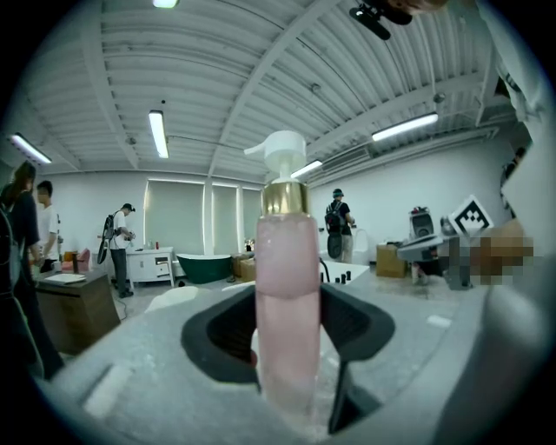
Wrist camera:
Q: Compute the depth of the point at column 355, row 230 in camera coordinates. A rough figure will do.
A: 11 ft
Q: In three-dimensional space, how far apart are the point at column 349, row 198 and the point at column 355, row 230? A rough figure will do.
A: 3 ft
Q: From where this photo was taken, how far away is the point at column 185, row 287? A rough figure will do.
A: 5 ft
